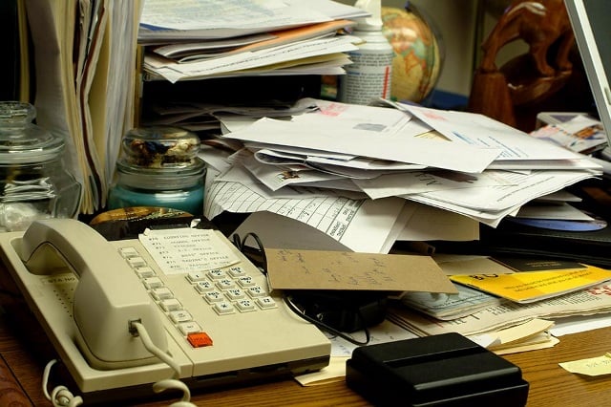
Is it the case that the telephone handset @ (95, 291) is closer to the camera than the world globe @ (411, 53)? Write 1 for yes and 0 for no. 1
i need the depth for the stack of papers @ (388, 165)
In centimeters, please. around 158.9 cm
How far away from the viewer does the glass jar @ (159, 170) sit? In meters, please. around 1.629 m
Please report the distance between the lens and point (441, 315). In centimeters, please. around 143.9 cm
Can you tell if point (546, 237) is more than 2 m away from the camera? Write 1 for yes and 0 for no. 0
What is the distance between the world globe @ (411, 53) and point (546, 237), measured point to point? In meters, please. around 0.622 m
